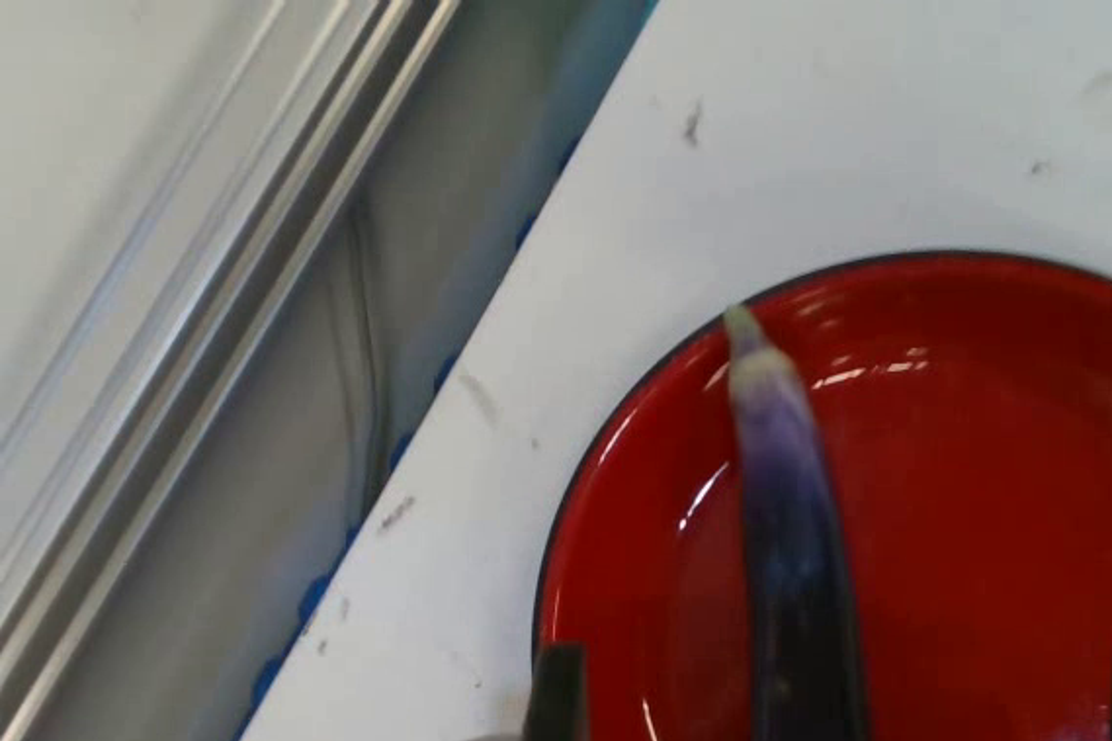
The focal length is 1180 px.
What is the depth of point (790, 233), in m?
0.420
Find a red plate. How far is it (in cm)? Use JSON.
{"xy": [1036, 429], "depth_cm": 37.6}
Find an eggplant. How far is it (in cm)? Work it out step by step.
Position in the image: (810, 698)
Edge pixels: (750, 590), (851, 584)
Span in pixels = sqrt((851 - 750)^2 + (590 - 584)^2) = 101 px
True span: about 3.0 cm
Depth = focal length * true span / span in pixels = 1180 * 3.0 / 101 = 35.0 cm
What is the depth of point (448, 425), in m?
0.436
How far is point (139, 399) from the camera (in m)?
0.488
